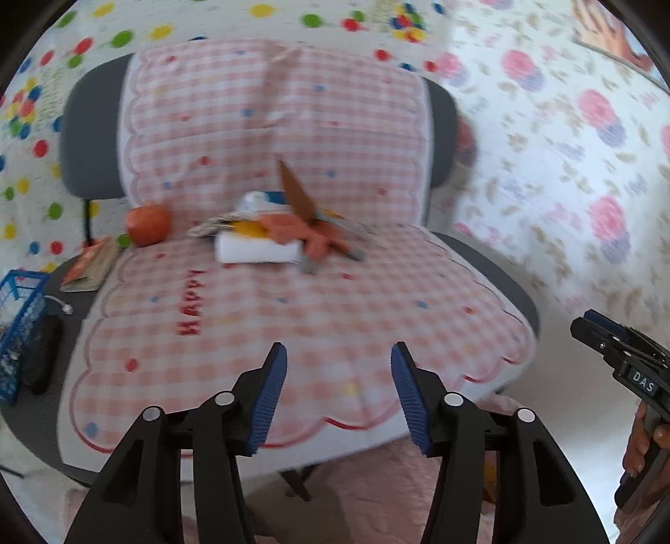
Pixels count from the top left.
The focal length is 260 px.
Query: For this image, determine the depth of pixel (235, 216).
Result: The camera is separated from pixel (235, 216) by 30.2 cm.
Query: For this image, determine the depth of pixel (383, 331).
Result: The camera is separated from pixel (383, 331) by 26.2 cm.
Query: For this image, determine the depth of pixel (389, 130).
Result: The camera is separated from pixel (389, 130) by 42.5 cm.
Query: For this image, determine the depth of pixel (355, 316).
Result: The camera is separated from pixel (355, 316) by 27.1 cm.
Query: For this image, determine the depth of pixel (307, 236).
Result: The camera is separated from pixel (307, 236) by 32.7 cm.
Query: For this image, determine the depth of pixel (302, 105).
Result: The camera is separated from pixel (302, 105) by 34.8 cm.
